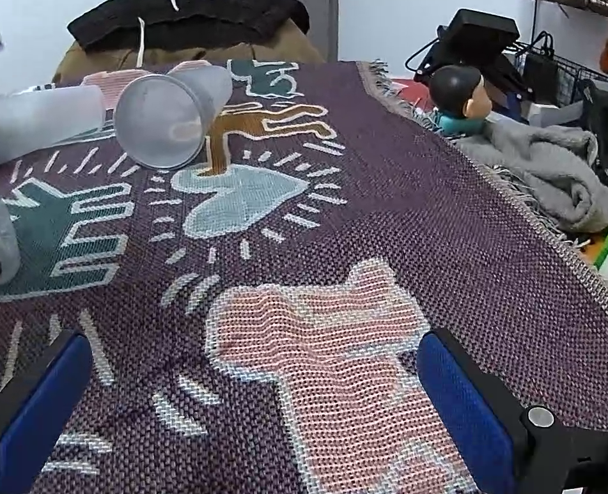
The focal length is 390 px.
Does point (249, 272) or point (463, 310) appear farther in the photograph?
point (249, 272)

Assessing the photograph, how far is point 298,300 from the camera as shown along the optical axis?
211mm

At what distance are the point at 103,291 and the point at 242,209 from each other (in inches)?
4.64

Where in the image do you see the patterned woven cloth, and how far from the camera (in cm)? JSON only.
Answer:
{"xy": [376, 177], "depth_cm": 32.6}

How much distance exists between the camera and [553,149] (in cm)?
29.6

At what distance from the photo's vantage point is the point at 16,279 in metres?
0.211

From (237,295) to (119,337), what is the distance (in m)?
0.068

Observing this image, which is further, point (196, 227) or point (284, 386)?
point (196, 227)

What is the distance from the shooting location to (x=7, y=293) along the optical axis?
200 millimetres

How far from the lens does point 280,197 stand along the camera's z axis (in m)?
0.297

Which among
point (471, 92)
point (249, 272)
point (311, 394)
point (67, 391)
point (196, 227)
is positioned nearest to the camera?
point (67, 391)

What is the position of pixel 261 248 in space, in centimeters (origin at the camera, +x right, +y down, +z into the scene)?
(-2.7, 0.1, 25.0)

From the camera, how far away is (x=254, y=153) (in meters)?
0.359

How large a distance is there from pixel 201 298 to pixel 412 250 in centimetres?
13.4

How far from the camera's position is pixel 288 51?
25.77 inches

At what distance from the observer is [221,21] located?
0.659m

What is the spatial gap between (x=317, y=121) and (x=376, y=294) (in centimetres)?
27.2

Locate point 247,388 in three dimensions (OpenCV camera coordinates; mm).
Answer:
(-25, 65, 171)
